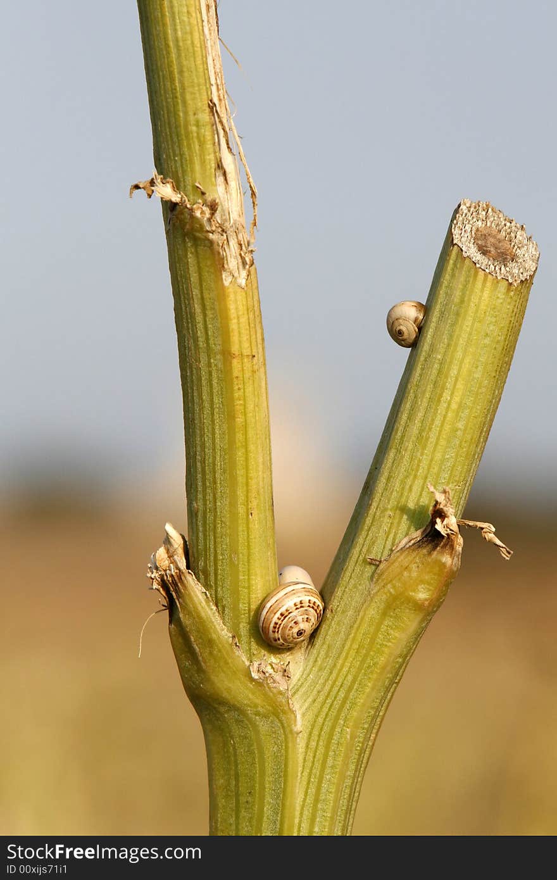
Distance of the surface at <245, 604> relative to the striped snail shell seen at <290, 609>?
Close to 0.009m.
Distance of the surface at <219, 380> relative to the surface at <208, 501>?
Close to 0.021m.
For this image, determine the depth of the striped snail shell seen at <290, 609>.
I'd say 0.195m.
Tell me the distance from the camera to the surface at <219, 380>.
Depth: 0.194m.
Does the surface at <245, 604> lie beyond 0.1m of the camera? Return a boolean.
true
Let me know the depth of the surface at <208, 501>.
Roughly 0.199m from the viewpoint.
please estimate depth for the surface at <206, 383>
0.194m or so.
